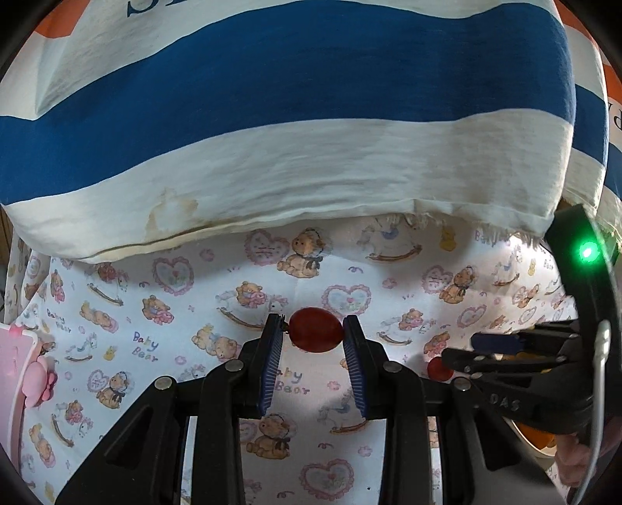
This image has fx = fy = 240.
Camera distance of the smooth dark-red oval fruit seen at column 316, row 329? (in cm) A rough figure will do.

11 cm.

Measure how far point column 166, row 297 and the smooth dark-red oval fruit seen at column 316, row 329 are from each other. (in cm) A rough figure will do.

13 cm.

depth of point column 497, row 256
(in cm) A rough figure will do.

16 cm.

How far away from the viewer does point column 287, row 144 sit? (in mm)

85 mm.

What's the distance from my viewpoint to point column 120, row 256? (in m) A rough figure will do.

0.09 m.

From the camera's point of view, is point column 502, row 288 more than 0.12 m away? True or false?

True.

